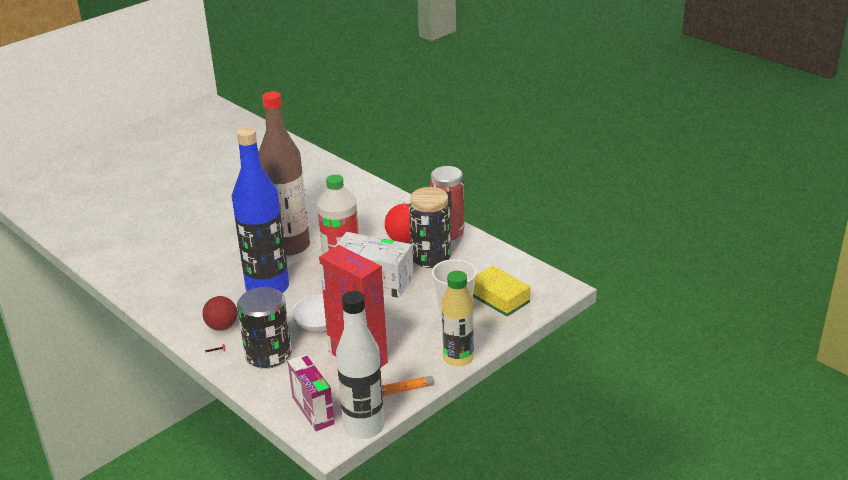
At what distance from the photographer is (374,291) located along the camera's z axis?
1562mm

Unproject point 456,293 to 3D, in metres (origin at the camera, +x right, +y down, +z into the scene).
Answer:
(0.049, 0.080, 1.578)

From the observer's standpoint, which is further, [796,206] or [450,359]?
[796,206]

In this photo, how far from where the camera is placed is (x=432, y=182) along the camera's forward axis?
1889mm

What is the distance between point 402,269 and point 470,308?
0.226m

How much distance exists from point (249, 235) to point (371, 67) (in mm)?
3089

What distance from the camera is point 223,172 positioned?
2180mm

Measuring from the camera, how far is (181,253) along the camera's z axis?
6.341 feet

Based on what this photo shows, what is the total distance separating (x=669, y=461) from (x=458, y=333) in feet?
4.160

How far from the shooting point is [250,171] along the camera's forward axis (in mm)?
1697

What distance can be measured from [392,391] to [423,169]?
2.409 metres

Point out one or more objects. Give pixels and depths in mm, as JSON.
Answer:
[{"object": "box", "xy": [311, 392], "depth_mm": 1493}]

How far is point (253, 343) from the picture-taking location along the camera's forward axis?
1624mm

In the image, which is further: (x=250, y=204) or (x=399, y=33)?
(x=399, y=33)

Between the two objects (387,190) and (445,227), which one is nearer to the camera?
(445,227)

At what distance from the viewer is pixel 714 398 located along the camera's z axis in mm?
2852

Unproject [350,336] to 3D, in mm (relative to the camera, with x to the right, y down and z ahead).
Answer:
(-100, 131, 1432)

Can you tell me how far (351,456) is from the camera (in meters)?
1.491
